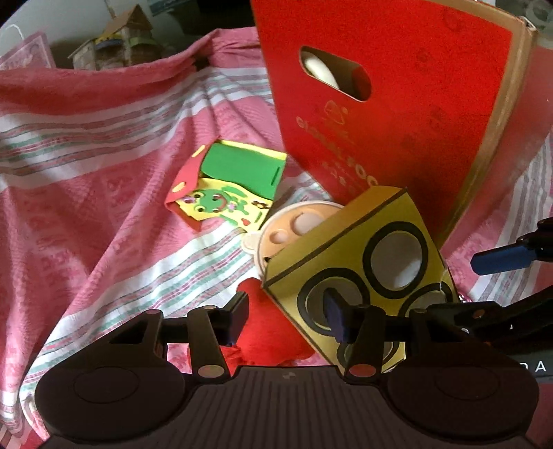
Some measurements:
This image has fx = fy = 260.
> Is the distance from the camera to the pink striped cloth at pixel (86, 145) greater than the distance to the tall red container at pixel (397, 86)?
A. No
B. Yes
B.
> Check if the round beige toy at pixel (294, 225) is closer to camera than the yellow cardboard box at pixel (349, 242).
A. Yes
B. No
B.
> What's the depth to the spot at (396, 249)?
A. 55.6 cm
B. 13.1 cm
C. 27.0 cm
B.
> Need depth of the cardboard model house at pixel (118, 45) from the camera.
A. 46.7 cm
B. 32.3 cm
B.
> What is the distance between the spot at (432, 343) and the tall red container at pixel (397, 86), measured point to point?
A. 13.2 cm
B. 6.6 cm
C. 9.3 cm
A.
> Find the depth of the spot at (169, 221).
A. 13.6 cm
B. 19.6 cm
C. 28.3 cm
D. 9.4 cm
C.
